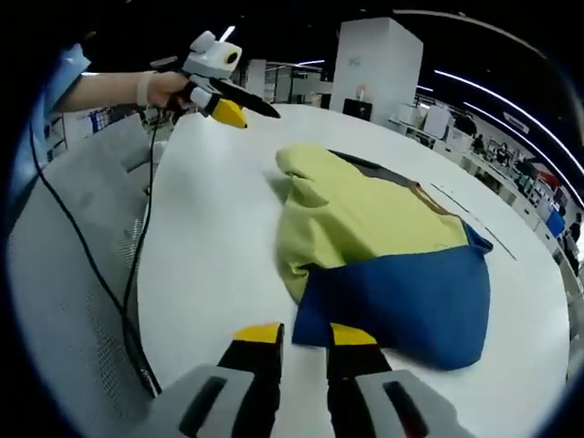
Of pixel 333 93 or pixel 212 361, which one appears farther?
pixel 333 93

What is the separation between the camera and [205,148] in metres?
0.394

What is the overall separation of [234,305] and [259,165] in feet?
0.833

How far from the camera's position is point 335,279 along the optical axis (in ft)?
0.425

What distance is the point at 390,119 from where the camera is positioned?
210.0cm

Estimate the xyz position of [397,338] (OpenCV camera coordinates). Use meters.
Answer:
(0.068, 0.075, 0.109)

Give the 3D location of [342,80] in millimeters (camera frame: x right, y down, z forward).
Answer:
(624, -2315, 2191)

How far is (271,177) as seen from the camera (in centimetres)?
28.5

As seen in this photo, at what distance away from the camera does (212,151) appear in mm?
372

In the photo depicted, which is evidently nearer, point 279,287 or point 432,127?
point 279,287

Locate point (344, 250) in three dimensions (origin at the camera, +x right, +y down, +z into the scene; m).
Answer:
(0.032, 0.013, 0.142)

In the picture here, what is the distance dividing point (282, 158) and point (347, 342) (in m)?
0.227

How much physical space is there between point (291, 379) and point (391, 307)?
8.2 centimetres

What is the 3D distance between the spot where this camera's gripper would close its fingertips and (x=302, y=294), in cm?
1.9

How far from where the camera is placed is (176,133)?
0.560 meters

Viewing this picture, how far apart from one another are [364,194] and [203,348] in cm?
25.2

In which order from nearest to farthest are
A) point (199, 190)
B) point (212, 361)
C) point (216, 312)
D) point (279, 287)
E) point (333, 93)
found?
point (212, 361), point (216, 312), point (279, 287), point (199, 190), point (333, 93)

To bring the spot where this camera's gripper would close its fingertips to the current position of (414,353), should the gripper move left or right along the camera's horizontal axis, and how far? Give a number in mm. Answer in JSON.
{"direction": "right", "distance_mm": 76}

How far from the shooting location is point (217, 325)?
119mm

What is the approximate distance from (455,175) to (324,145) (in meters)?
0.459

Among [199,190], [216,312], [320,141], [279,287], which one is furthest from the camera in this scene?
[320,141]

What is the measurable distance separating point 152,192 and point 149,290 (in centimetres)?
19.7

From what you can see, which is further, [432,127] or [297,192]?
[432,127]

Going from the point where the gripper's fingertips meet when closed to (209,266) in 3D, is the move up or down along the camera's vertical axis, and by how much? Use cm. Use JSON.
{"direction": "up", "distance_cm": 2.5}

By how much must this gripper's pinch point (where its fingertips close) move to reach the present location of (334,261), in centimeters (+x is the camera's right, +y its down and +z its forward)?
(1.3, -3.4, 1.2)

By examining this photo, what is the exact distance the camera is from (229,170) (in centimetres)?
30.1

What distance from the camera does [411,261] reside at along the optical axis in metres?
0.129
